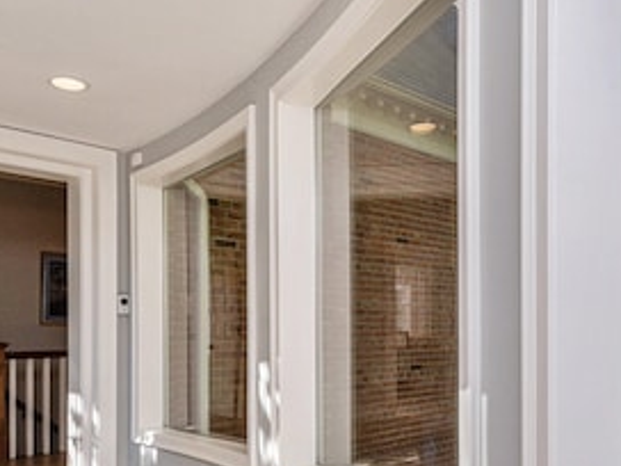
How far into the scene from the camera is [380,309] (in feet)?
7.75

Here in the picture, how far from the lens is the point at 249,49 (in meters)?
2.92

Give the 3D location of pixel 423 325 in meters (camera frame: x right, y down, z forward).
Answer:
(0.37, 0.30, 2.07)

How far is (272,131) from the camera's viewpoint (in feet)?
9.39

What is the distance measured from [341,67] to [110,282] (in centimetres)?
242

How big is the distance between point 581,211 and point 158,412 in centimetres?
351

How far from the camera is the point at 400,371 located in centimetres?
221

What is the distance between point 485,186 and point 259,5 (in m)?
1.43

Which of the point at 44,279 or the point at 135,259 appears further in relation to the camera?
the point at 44,279

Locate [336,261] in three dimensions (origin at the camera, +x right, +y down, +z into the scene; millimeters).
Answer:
(117, 125, 2671)

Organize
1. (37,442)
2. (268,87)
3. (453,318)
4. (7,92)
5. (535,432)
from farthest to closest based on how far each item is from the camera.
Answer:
(37,442) > (7,92) > (268,87) > (453,318) > (535,432)

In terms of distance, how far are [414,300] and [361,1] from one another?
0.96 meters

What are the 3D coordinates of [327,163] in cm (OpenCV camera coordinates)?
(9, -28, 280)

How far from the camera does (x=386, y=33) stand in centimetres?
226

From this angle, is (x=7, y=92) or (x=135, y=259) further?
(x=135, y=259)

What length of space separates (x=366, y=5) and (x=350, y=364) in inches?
50.5

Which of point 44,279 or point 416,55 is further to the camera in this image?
point 44,279

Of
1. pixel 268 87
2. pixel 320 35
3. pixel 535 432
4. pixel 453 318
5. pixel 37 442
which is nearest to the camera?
pixel 535 432

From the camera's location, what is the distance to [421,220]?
2.19 metres

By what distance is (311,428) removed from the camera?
2668 millimetres

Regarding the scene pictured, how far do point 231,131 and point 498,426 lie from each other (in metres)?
2.36

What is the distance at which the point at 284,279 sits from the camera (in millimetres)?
2728

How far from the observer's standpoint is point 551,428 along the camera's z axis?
1136 mm
